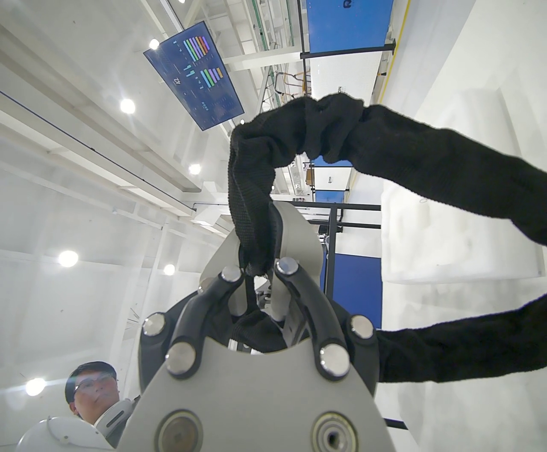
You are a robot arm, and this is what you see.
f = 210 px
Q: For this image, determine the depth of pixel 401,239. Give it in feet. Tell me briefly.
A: Approximately 1.2 ft.
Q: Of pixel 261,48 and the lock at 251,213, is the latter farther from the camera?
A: No.
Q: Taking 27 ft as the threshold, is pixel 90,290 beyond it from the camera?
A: No.
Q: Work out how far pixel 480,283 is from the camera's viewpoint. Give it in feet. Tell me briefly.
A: Looks like 0.7 ft.
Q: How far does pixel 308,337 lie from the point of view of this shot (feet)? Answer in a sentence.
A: It's roughly 0.2 ft from the lens.
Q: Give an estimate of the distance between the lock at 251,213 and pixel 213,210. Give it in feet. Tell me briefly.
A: Just about 16.8 ft.
